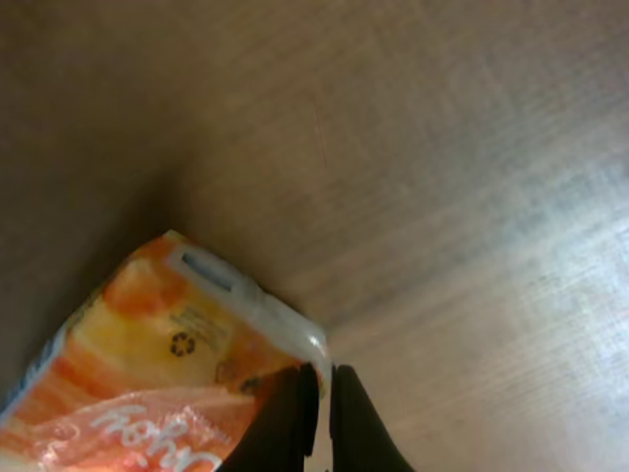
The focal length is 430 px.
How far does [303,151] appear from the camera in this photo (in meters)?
0.096

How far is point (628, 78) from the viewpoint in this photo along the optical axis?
91mm

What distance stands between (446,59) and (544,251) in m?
0.051

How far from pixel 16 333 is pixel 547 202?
13.8 cm

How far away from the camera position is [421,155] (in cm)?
9.6

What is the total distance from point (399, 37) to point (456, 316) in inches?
2.66

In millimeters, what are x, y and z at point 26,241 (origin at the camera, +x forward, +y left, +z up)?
(103, 70, -1)

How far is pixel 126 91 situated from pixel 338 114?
1.84 inches

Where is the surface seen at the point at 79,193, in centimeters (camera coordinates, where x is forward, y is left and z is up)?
(9.9, 5.5, 1.0)

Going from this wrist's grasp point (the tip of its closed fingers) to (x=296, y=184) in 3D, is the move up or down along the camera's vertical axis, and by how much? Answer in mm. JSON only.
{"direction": "up", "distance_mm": 46}

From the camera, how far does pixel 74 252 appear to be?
0.104 meters

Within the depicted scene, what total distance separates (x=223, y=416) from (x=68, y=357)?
3.9 cm

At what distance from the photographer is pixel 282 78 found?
91 mm

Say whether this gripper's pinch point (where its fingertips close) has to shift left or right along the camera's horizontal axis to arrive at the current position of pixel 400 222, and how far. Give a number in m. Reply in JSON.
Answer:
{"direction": "right", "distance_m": 0.021}

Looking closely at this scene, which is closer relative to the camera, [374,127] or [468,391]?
[374,127]

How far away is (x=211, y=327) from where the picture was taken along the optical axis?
9.6cm

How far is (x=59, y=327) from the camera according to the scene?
11.0 centimetres

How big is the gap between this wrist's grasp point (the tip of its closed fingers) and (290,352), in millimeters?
10

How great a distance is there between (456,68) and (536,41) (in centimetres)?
1.7

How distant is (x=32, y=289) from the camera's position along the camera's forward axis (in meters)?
0.107

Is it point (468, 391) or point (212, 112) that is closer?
point (212, 112)

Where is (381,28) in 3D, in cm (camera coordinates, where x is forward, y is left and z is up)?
(8.8, -1.4, 4.3)

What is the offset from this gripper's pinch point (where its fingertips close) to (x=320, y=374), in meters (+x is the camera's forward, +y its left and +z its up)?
(0.012, -0.003, 0.000)

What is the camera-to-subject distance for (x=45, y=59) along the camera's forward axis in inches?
3.54

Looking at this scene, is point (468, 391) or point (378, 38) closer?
point (378, 38)
